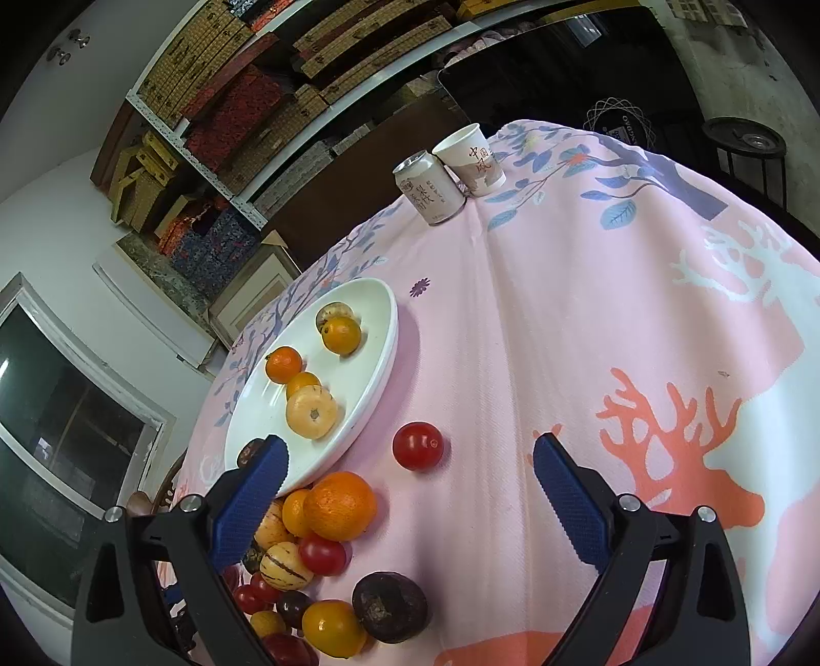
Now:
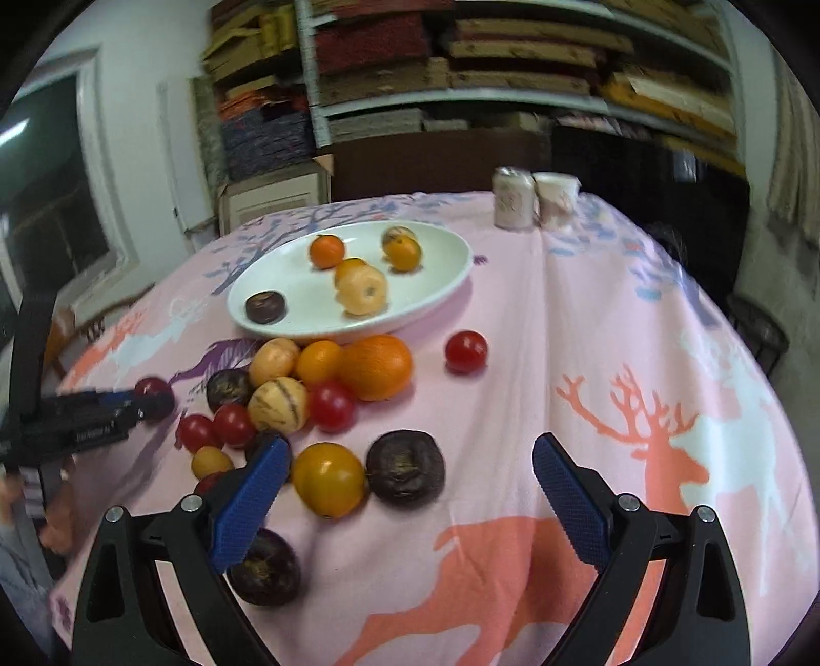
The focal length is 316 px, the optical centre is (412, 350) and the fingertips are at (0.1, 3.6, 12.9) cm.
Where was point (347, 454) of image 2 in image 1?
[337, 605]
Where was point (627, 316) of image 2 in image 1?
[599, 273]
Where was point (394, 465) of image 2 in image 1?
[374, 611]
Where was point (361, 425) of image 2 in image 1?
[357, 559]
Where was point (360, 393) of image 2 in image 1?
[338, 538]
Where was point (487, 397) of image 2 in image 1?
[457, 491]
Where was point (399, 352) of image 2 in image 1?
[349, 489]
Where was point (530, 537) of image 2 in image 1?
[520, 653]
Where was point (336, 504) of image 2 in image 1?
[343, 650]
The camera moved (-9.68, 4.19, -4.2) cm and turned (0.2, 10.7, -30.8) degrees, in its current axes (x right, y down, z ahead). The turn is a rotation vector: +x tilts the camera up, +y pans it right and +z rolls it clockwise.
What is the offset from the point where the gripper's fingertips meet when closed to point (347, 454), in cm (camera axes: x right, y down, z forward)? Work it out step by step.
In image 1: (337, 605)
Lens distortion: too large to triangulate
Depth by eye: about 14.7 cm
Right of the camera: about -3.2 cm
Down from the camera: about 5.1 cm
From the fingertips = (right, down, depth) - fingertips = (-3.2, 5.1, 14.7) - (0.1, 3.6, 12.9) = (-3.3, 1.5, 1.8) cm
Would closing now pinch that exact spot? no
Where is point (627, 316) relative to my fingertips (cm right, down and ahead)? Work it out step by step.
In image 1: (599, 273)
Lens distortion: too large to triangulate
Depth by eye: about 23.4 cm
Right of the camera: about 19.3 cm
Down from the camera: about -3.0 cm
From the fingertips = (right, down, depth) - fingertips = (19.3, -3.0, 23.4) - (0.1, 3.6, 12.9) = (19.2, -6.6, 10.5) cm
Would closing now pinch that exact spot? no
